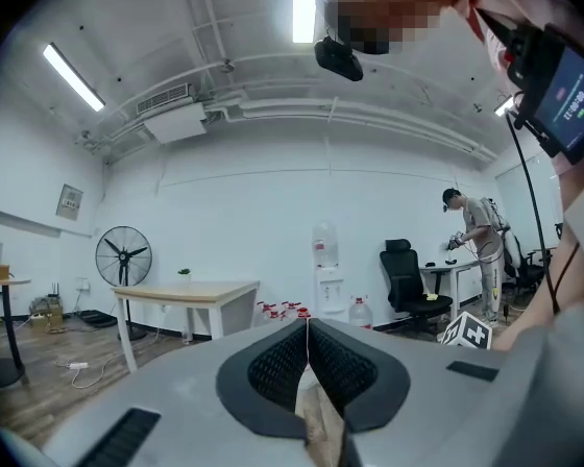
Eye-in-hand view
(1) Estimate depth: the spot at (381, 278). (Unit: m) Leave out the unit.
Solution: 1.67
(2) The spot at (318, 309) — depth? (Unit: m) Leave out the unit.
Solution: 1.39
(3) Distance of the spot at (266, 248) from camera < 1.1 m? True or false?
Solution: False.
(4) please estimate depth for the spot at (325, 100)
(Unit: m) Leave out the unit.
Solution: 1.53
(5) What is the direct line distance between the spot at (412, 176) and the spot at (325, 100)? (Unit: m) Leave out the unit.
Solution: 1.66
(6) How far off is the spot at (358, 182) from whoever took this picture? (Unit: m) Leave out the unit.
Solution: 1.94
